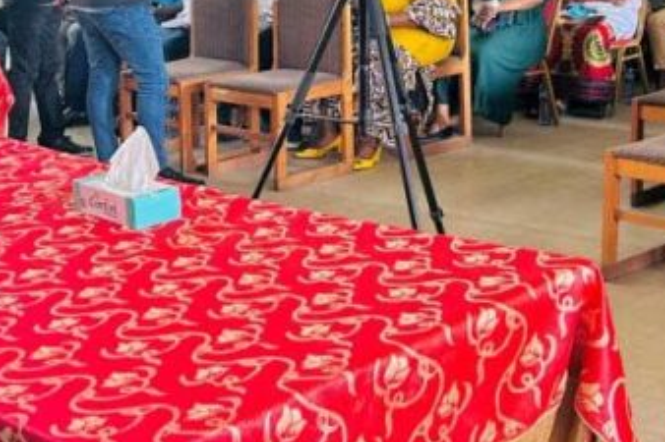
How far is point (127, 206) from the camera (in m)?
2.03
